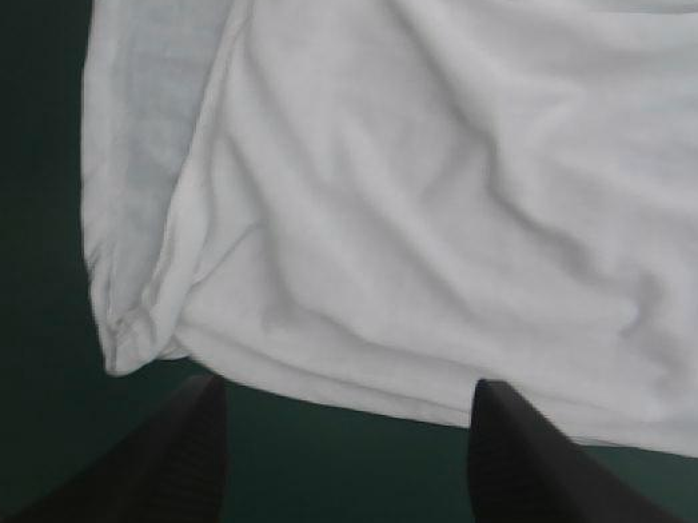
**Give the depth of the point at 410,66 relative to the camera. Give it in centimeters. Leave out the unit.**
27.8

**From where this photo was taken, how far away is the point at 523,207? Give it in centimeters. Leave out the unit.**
27.1

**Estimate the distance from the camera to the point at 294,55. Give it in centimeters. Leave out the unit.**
28.6

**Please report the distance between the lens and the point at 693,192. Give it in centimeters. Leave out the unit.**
25.5

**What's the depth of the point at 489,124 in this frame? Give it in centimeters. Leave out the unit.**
27.2

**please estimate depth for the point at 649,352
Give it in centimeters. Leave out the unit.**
27.4

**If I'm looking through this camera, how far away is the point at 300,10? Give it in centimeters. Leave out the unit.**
28.7

